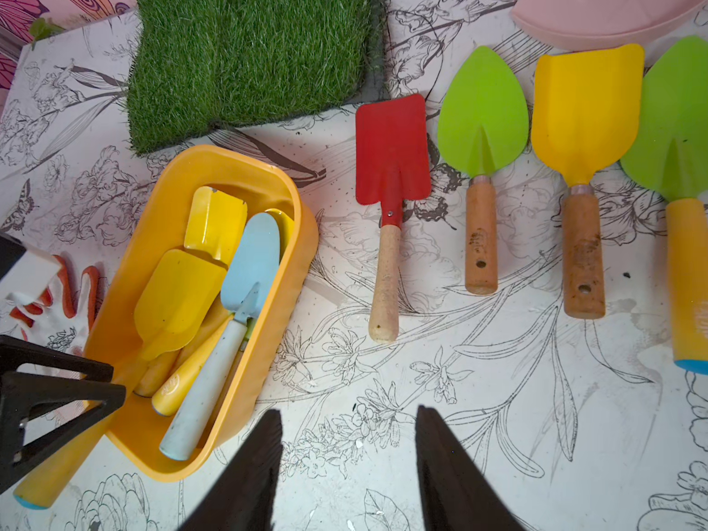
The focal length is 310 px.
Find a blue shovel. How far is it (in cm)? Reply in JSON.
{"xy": [251, 275], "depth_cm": 28.4}
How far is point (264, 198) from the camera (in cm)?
31.9
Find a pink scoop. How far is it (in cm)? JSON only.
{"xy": [580, 17], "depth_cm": 25.7}
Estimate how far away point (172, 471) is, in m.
0.23
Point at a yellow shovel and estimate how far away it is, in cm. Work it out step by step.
Location: (589, 85)
Edge pixels: (567, 314), (591, 51)
Span in the image = sqrt((591 - 567)^2 + (314 - 51)^2) = 264 px
Physical span ≈ 18.6 cm
Distance from the camera = focal length * physical span / span in the image = 310 * 18.6 / 264 = 21.8 cm
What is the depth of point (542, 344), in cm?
22.4
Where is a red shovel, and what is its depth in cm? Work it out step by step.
Location: (391, 123)
Edge pixels: (393, 100), (393, 340)
Span in the image = 340 - 100 = 240 px
Physical span ≈ 19.9 cm
Distance from the camera = focal length * physical span / span in the image = 310 * 19.9 / 240 = 25.7 cm
